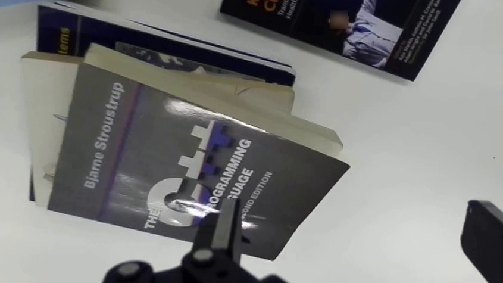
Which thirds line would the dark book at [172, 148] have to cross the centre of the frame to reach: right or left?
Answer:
Right
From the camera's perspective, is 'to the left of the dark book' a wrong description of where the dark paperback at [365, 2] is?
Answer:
Yes
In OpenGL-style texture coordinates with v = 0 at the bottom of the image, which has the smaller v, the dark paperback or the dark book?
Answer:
The dark book
